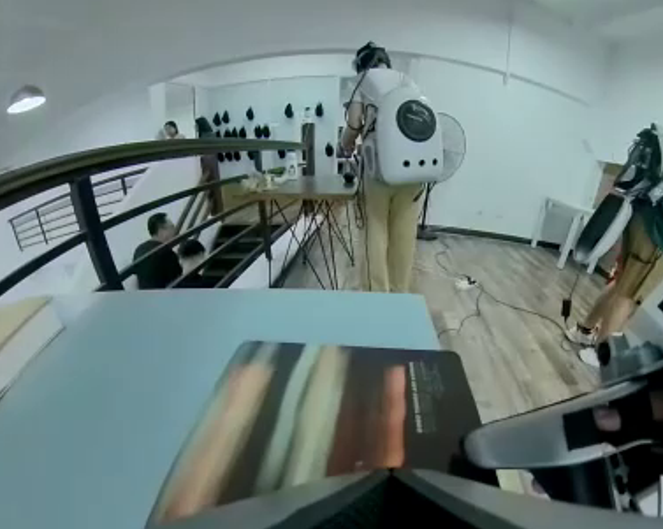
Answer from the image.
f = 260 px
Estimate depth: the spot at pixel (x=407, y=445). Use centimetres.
About 12.6cm.
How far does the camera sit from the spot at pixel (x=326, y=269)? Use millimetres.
2204mm or so.
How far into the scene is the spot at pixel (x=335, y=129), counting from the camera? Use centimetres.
487.0cm from the camera.
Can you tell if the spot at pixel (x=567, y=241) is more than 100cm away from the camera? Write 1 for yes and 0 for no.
1
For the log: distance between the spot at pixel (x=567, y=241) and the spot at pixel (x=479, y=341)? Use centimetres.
Straight line: 210.1cm.
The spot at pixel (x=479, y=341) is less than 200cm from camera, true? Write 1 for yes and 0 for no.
1
